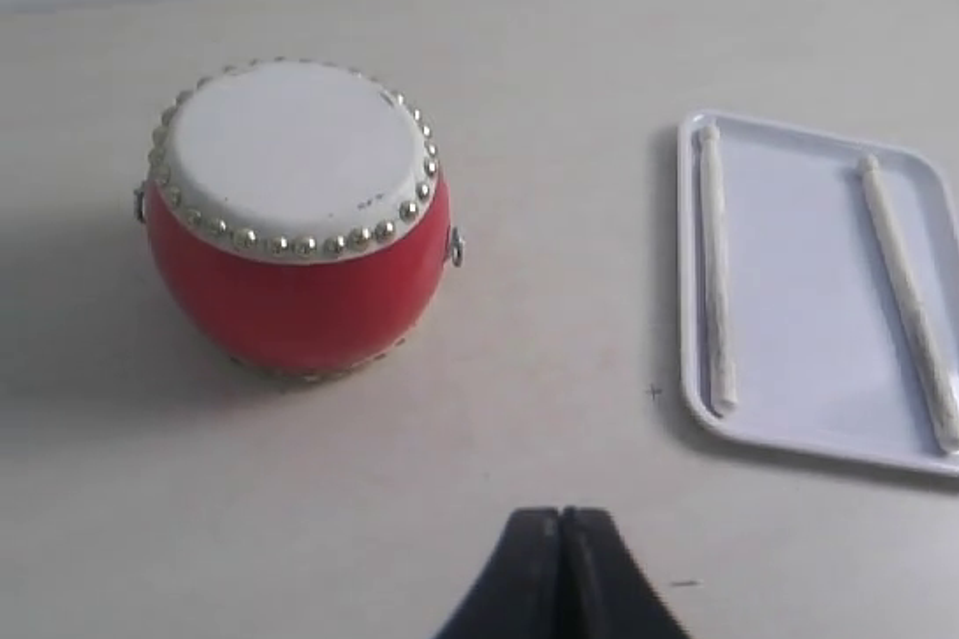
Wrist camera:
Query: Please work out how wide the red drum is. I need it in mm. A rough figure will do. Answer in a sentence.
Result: The physical width of the red drum comes out to 133mm.
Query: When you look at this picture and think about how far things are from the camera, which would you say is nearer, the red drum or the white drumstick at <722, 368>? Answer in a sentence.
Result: Of the red drum and the white drumstick at <722, 368>, the one in front from the camera's view is the red drum.
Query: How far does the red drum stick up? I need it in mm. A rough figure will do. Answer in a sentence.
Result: The red drum stands 108mm high.
